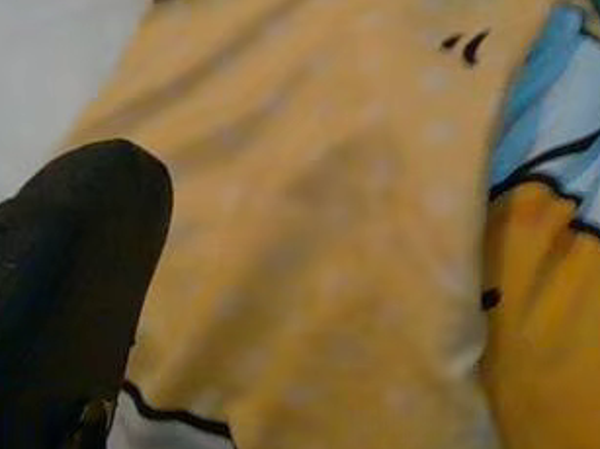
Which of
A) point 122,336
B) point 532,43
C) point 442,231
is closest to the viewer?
point 122,336

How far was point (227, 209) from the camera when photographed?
13.10 inches

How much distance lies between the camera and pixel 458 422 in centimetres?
26.7

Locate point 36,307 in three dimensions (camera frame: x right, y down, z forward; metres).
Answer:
(-0.022, 0.007, 0.069)

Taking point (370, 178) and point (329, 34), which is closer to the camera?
point (370, 178)

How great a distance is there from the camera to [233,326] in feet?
1.054

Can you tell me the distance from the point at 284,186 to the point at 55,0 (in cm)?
28.1

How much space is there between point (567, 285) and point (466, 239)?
0.042 m

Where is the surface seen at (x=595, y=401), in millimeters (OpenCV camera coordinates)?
(99, 59, 268)

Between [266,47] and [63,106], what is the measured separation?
0.434ft

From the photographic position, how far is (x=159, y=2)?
0.399 meters

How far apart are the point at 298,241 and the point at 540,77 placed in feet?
0.405

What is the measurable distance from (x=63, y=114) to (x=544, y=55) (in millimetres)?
251

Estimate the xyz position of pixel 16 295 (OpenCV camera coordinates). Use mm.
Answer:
(-23, 6, 68)

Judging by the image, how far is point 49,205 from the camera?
8.1 cm

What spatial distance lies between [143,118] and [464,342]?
0.617 feet

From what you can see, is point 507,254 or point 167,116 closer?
point 507,254

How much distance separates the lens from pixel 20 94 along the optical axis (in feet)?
1.483

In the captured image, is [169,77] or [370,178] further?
[169,77]

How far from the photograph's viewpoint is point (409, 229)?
0.915 ft

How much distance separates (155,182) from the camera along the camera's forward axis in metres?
0.104

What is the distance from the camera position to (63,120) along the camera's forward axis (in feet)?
1.400

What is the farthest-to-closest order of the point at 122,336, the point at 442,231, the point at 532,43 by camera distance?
the point at 532,43, the point at 442,231, the point at 122,336
